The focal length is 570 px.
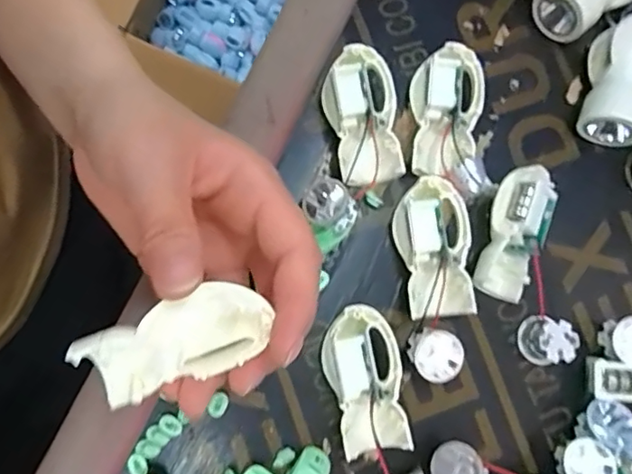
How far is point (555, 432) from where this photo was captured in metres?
0.28

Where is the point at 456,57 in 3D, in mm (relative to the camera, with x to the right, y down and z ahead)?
(69, -88, 285)

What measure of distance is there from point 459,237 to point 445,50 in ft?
0.31

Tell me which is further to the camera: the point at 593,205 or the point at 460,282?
the point at 593,205

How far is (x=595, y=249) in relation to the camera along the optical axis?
0.30 metres

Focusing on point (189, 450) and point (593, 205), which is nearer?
point (189, 450)

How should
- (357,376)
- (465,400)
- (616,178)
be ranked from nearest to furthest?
(357,376) < (465,400) < (616,178)

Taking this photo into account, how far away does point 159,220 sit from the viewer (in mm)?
188

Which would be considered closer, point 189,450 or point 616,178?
point 189,450

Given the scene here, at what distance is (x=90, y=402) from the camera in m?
0.26

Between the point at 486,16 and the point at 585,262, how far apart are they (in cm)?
14.1

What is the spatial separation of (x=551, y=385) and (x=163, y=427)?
7.44 inches

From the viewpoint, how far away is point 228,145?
8.34 inches

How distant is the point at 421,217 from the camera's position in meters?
0.27

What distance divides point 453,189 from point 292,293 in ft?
0.40

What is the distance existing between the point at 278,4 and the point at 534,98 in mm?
732

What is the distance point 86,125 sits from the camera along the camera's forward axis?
0.21m

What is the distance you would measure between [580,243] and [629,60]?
3.73 inches

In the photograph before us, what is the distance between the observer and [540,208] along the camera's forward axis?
0.908ft

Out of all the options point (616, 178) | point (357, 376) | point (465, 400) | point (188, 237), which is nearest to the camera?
point (188, 237)

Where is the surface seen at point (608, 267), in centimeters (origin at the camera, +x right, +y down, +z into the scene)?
(15.0, 1.6, 30.0)

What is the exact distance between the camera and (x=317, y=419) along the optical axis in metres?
0.27

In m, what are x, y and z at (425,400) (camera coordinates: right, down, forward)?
(0.053, 0.079, 0.275)
